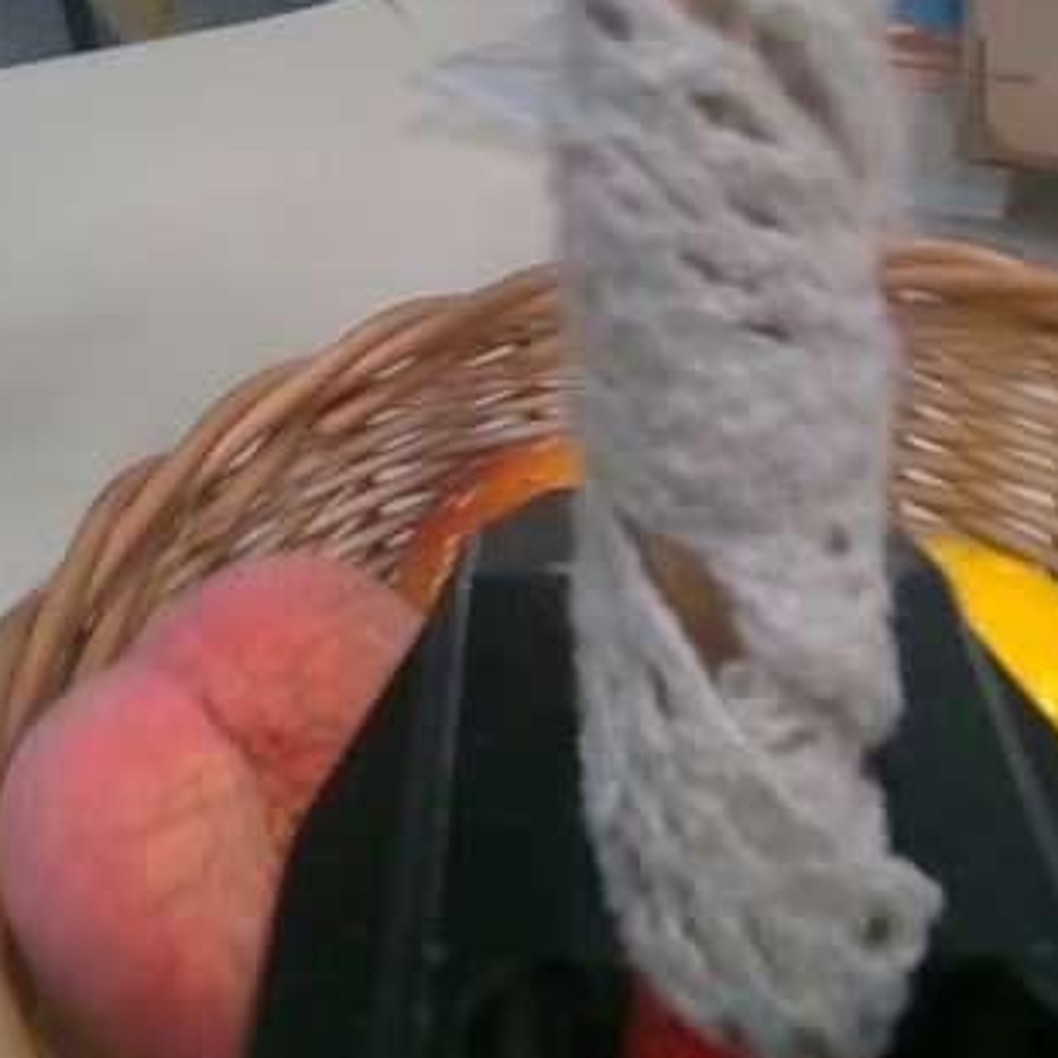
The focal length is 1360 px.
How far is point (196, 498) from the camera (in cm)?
19.8
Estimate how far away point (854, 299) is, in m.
0.07
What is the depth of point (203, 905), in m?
0.14
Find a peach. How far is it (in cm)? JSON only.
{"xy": [155, 792], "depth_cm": 14.1}
